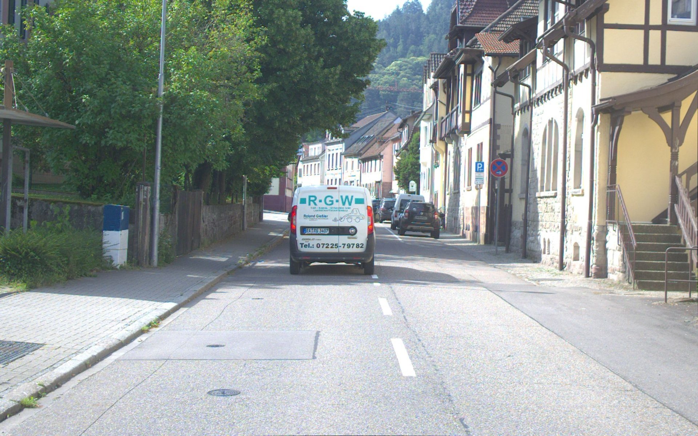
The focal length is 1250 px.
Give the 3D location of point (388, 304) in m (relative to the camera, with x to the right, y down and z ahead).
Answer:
(0.62, 1.35, 18.53)

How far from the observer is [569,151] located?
32787 millimetres

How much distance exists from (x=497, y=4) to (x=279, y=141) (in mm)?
18617

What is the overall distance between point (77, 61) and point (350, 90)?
1739 centimetres

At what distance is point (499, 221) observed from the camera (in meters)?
48.5

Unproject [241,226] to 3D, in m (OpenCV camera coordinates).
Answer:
(-3.76, 0.46, 44.53)

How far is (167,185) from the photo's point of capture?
2470 centimetres

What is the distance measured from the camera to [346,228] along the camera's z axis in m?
24.8

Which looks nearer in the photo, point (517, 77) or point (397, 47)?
point (517, 77)

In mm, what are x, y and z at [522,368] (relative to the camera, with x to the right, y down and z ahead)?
(1665, 1455, 11757)

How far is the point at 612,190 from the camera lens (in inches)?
1059

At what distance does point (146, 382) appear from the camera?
10.5 meters

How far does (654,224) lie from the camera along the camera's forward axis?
88.0 ft

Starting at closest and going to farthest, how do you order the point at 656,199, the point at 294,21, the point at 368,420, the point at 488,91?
the point at 368,420 < the point at 656,199 < the point at 294,21 < the point at 488,91

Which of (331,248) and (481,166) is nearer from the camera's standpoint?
(331,248)

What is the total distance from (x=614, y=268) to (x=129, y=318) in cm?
1444

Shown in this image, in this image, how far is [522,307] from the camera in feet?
62.4

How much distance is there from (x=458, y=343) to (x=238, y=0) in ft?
77.2

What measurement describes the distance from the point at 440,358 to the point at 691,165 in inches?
626

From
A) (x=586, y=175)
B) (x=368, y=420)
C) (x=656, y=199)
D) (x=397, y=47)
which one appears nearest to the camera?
(x=368, y=420)

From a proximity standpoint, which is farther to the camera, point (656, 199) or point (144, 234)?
point (656, 199)

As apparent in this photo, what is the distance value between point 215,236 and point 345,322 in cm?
1950

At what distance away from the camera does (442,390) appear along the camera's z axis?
10.3 meters
